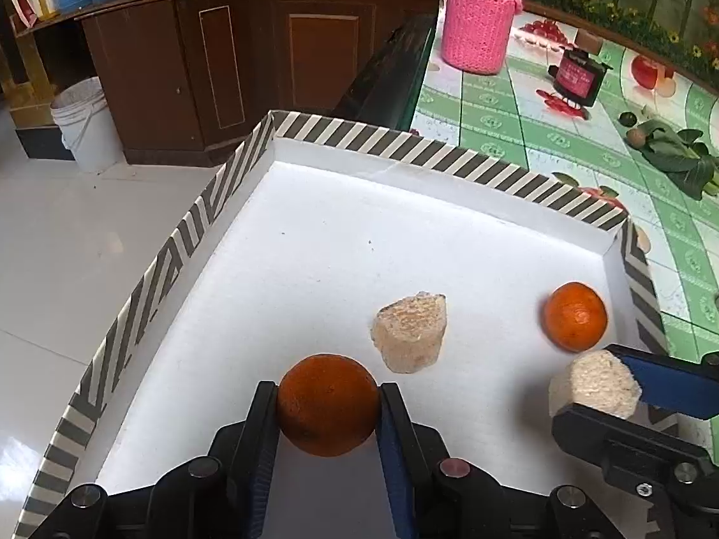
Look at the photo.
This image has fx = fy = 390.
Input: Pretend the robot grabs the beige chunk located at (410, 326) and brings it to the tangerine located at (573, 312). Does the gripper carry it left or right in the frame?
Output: Right
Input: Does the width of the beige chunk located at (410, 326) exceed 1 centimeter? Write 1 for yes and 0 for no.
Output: 1
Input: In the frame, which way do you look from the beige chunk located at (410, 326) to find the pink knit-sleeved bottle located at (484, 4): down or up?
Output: Up
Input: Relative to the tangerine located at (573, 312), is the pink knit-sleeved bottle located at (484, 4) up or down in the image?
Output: Up
